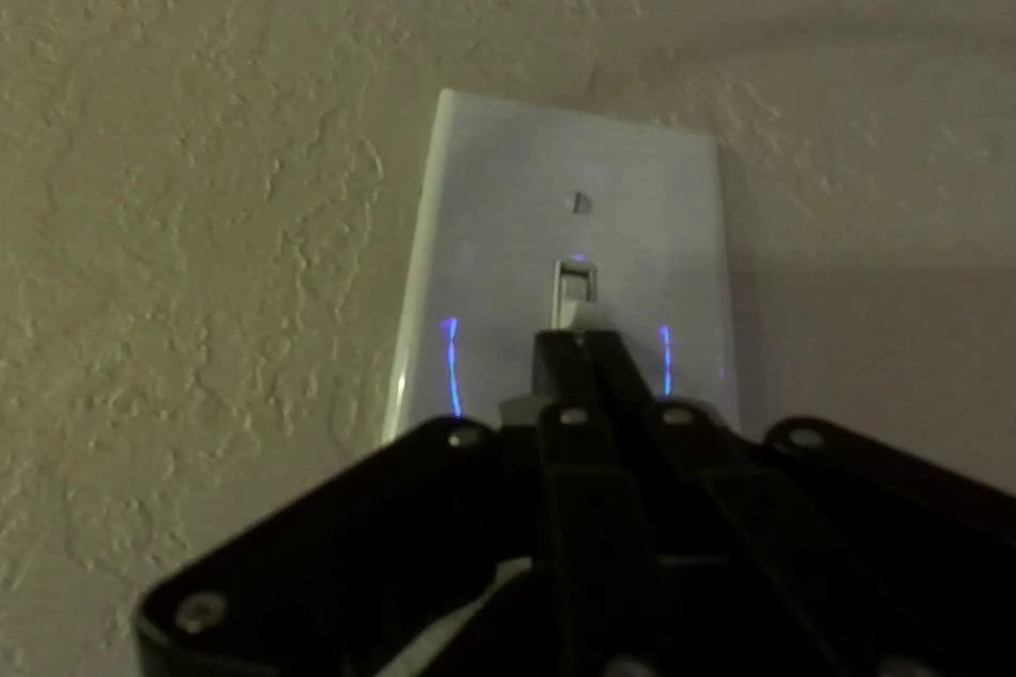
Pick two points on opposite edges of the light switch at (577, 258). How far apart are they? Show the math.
True size ≈ 8.2 cm
Endpoints: (409, 265), (727, 253)
Size in pixels = √((727 − 409)² + (265 − 253)²) = 318 px
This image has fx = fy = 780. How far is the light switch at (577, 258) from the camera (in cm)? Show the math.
Depth = focal length × true size / size in pixels = 780 × 8.2 / 318 = 20.1 cm
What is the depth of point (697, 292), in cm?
19.5
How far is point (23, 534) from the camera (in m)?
0.15
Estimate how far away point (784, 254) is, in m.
0.21
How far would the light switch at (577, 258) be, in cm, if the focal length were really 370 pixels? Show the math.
Depth = focal length × true size / size in pixels = 370 × 8.2 / 318 = 9.5 cm
